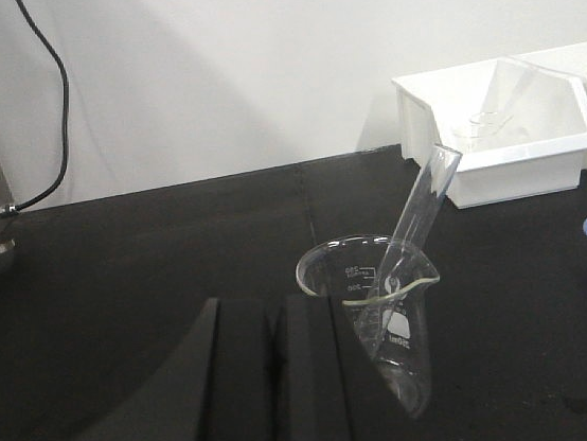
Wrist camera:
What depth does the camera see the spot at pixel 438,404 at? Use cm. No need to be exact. 33 centimeters
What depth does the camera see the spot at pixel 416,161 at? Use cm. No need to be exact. 71 centimeters
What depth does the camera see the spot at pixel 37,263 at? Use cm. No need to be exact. 62 centimeters
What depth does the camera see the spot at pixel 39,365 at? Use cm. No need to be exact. 44 centimeters
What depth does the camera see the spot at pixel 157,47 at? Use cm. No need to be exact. 73 centimeters
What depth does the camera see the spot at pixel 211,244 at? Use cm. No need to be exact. 59 centimeters
